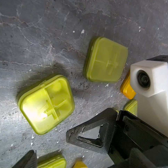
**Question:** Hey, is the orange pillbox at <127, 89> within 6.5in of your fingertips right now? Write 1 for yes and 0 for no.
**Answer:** 0

